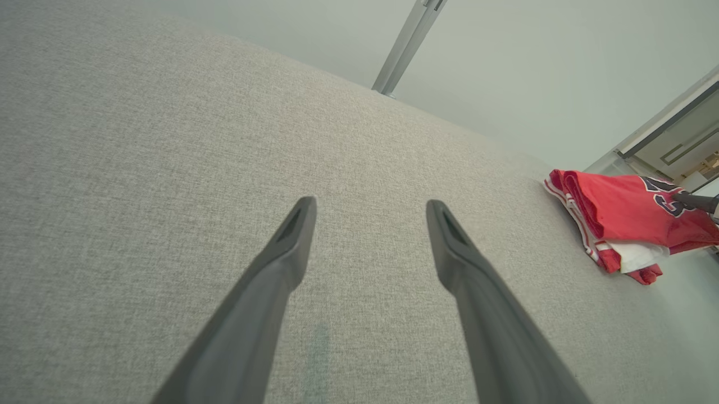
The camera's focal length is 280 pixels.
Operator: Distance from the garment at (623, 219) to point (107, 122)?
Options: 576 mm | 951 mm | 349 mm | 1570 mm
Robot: 576 mm
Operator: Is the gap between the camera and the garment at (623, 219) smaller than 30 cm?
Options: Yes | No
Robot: No
